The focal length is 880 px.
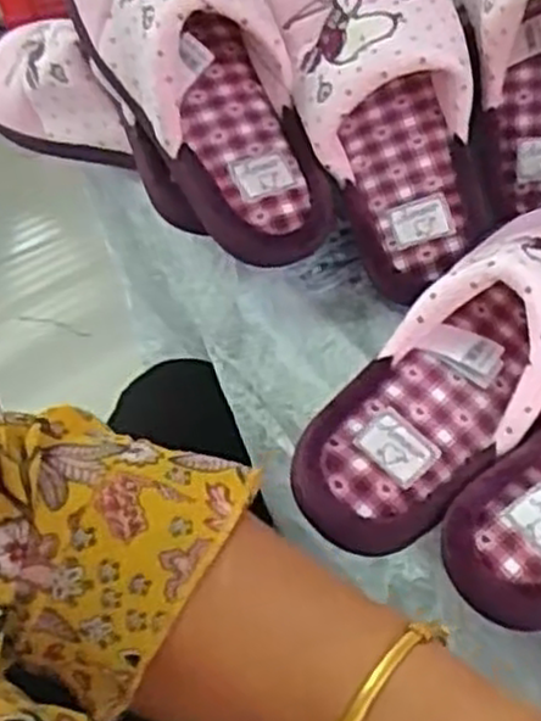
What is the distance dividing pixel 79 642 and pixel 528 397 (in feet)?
0.706

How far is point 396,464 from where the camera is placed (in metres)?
0.408

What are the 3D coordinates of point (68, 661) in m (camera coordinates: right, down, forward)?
(-0.068, 0.105, 0.323)

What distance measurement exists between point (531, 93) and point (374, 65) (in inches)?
4.32

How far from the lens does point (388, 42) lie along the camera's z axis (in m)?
0.481

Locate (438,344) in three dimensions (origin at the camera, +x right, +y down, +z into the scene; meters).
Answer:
(0.085, -0.008, 0.434)

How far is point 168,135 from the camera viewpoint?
1.631 feet

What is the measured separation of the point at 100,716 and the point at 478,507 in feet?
0.573

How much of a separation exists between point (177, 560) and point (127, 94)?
1.008 feet

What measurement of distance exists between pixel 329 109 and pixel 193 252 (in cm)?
13.4

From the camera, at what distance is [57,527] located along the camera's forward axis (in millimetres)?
314

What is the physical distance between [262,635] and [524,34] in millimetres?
384

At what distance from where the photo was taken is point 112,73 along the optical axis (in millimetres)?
518

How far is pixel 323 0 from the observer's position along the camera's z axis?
1.700 feet

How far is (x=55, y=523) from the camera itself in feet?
1.029

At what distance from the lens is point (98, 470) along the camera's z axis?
32.5 cm

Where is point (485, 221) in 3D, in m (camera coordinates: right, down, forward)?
(0.124, -0.080, 0.493)

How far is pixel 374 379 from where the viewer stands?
0.433 m
